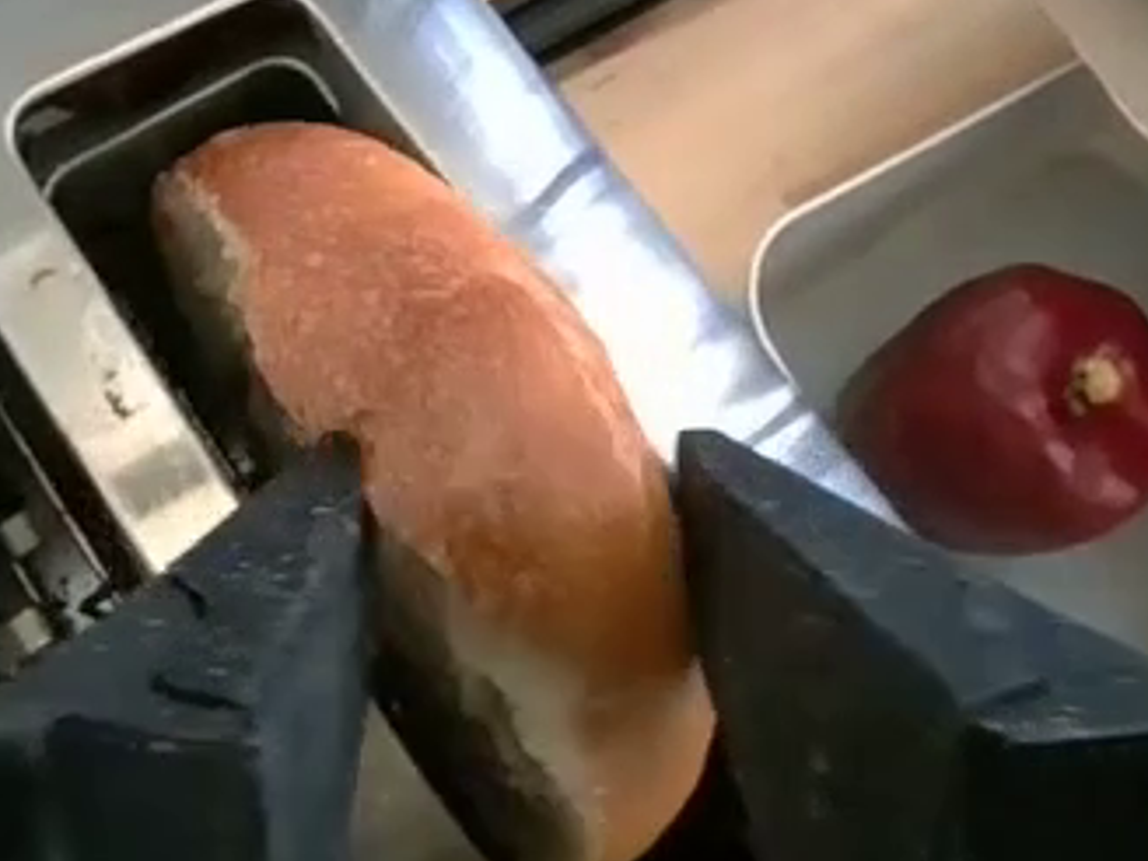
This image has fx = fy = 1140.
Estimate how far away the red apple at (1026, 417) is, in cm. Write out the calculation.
Physical size ≈ 6.2 cm
Opposite edges: (936, 305), (1115, 529)
Size in the image = √((1115 − 936)² + (529 − 305)²) = 287 px
Depth = focal length × physical size ÷ size in the image = 1140 × 6.2 ÷ 287 = 24.6 cm
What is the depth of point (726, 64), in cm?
35.9
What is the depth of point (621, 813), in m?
0.093
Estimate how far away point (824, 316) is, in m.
0.331
